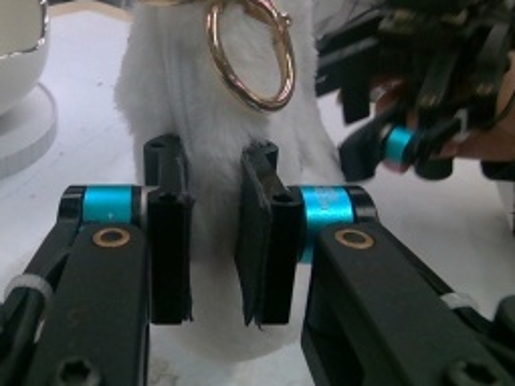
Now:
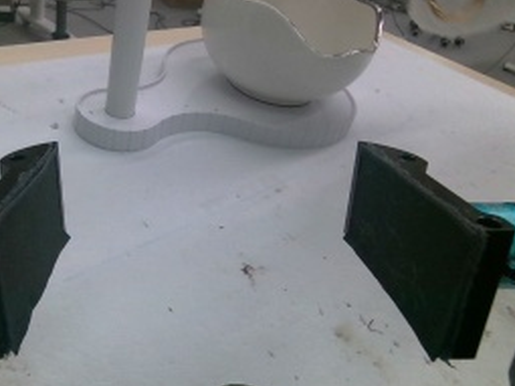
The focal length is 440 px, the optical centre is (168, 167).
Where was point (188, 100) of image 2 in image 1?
out of view
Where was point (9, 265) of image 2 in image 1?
on the gripper
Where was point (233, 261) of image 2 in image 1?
out of view
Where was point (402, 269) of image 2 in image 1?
on the gripper
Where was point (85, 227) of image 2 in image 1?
out of view
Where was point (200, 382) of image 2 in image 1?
out of view
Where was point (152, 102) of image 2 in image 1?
out of view
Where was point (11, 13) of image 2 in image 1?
out of view
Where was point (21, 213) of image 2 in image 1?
on the gripper
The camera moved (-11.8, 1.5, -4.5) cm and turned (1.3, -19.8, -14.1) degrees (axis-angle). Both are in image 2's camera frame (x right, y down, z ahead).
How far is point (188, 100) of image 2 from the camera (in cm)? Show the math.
Match in image 1: out of view, so can't triangulate
Depth by eye ≈ 32.8 cm
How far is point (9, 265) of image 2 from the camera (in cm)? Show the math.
Match in image 1: it moves with the camera, so can't triangulate
Depth by eye ≈ 7.6 cm
